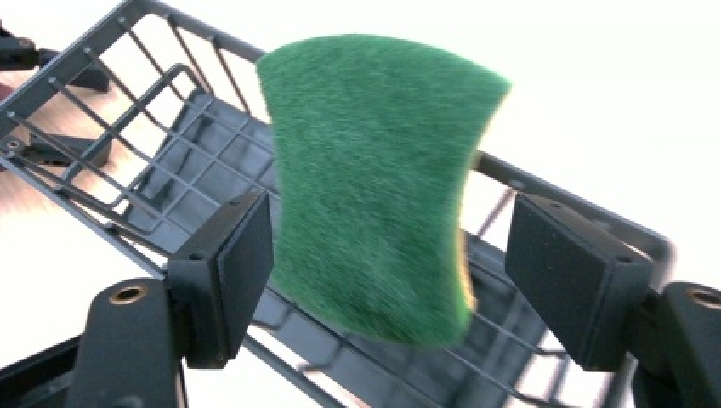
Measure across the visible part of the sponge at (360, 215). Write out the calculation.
True size ≈ 9.6 cm
Edge pixels: (343, 327), (388, 38)
Apparent size = √((388 - 343)² + (327 - 38)²) = 292 px
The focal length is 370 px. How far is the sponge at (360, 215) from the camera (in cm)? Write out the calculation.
Depth = focal length × true size / apparent size = 370 × 9.6 / 292 = 12.2 cm
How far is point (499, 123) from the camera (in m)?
0.247
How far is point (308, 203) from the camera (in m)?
0.123
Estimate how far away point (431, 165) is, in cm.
10.3
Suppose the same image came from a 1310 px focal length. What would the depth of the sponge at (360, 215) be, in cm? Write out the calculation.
Depth = focal length × true size / apparent size = 1310 × 9.6 / 292 = 43.1 cm
